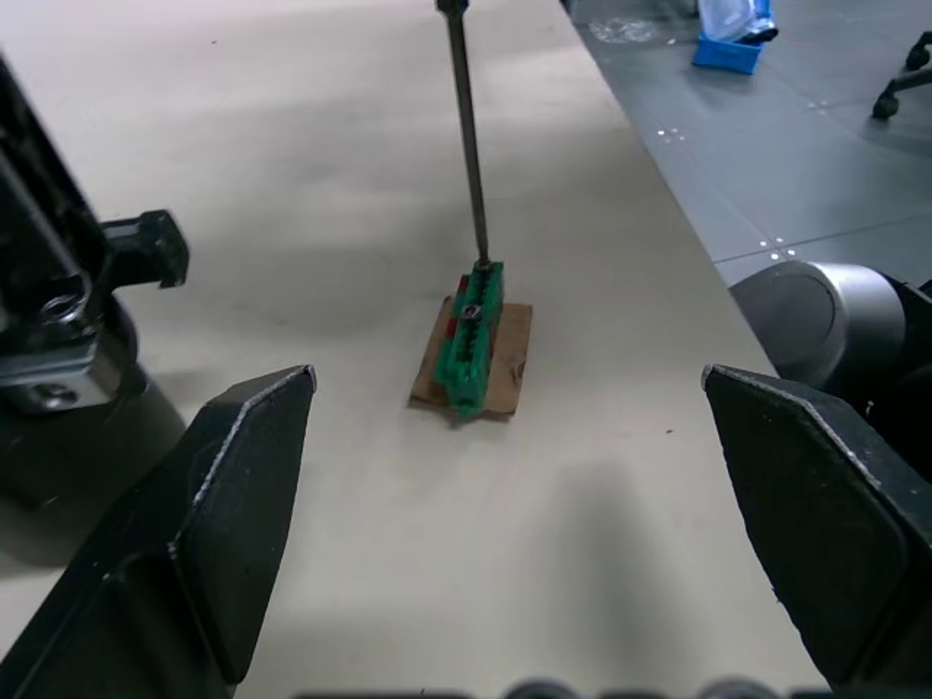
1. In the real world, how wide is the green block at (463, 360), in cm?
1.2 cm
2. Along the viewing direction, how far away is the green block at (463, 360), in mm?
Close to 142 mm.
